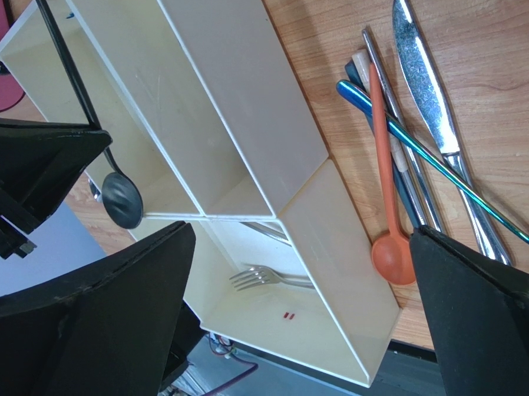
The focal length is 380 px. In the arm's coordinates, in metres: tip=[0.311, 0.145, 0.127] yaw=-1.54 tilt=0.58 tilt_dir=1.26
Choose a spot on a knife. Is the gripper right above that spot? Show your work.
Knife: at (429, 105)
Where the gripper would land: (402, 106)
Error right in the picture ≈ 0.015 m
Error up in the picture ≈ 0.007 m
Picture right, in the arm's axes = (cos(yaw), sin(yaw)) = (cos(-1.54), sin(-1.54)) = (0.031, -1.000)
Picture up, in the arm's axes = (-sin(yaw), cos(yaw)) = (1.000, 0.031)
Move = error right × picture right + error up × picture up = 0.015 × (0.031, -1.000) + 0.007 × (1.000, 0.031) = (0.007, -0.015) m
Goal = tip + move = (0.311, 0.145) + (0.007, -0.015) = (0.318, 0.130) m
Length of the move = √(0.007² + (-0.015)²) = 0.017 m
Lined up (within 0.02 m)? 0.017 < 0.02, so yes
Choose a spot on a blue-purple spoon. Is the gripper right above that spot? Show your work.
Blue-purple spoon: at (460, 184)
Where the gripper would land: (402, 106)
Error right in the picture ≈ 0.044 m
Error up in the picture ≈ -0.036 m
Picture right, in the arm's axes = (cos(yaw), sin(yaw)) = (cos(-1.54), sin(-1.54)) = (0.031, -1.000)
Picture up, in the arm's axes = (-sin(yaw), cos(yaw)) = (1.000, 0.031)
Move = error right × picture right + error up × picture up = 0.044 × (0.031, -1.000) + (-0.036) × (1.000, 0.031) = (-0.035, -0.045) m
Goal = tip + move = (0.311, 0.145) + (-0.035, -0.045) = (0.276, 0.100) m
Length of the move = √((-0.035)² + (-0.045)²) = 0.057 m
Lined up (within 0.02 m)? 0.057 ≥ 0.02, so no
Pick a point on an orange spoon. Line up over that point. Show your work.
Orange spoon: at (385, 176)
Where the gripper would land: (402, 106)
Error right in the picture ≈ 0.000 m
Error up in the picture ≈ -0.043 m
Picture right, in the arm's axes = (cos(yaw), sin(yaw)) = (cos(-1.54), sin(-1.54)) = (0.031, -1.000)
Picture up, in the arm's axes = (-sin(yaw), cos(yaw)) = (1.000, 0.031)
Move = error right × picture right + error up × picture up = 0.000 × (0.031, -1.000) + (-0.043) × (1.000, 0.031) = (-0.043, -0.001) m
Goal = tip + move = (0.311, 0.145) + (-0.043, -0.001) = (0.268, 0.144) m
Length of the move = √((-0.043)² + (-0.001)²) = 0.043 m
Lined up already (within 0.02 m)? 0.043 ≥ 0.02, so no
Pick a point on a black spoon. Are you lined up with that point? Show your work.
Black spoon: at (122, 199)
Where the gripper would land: (402, 106)
Error right in the picture ≈ -0.204 m
Error up in the picture ≈ -0.108 m
Picture right, in the arm's axes = (cos(yaw), sin(yaw)) = (cos(-1.54), sin(-1.54)) = (0.031, -1.000)
Picture up, in the arm's axes = (-sin(yaw), cos(yaw)) = (1.000, 0.031)
Move = error right × picture right + error up × picture up = -0.204 × (0.031, -1.000) + (-0.108) × (1.000, 0.031) = (-0.114, 0.201) m
Goal = tip + move = (0.311, 0.145) + (-0.114, 0.201) = (0.197, 0.346) m
Length of the move = √((-0.114)² + 0.201²) = 0.231 m
Lined up (within 0.02 m)? 0.231 ≥ 0.02, so no
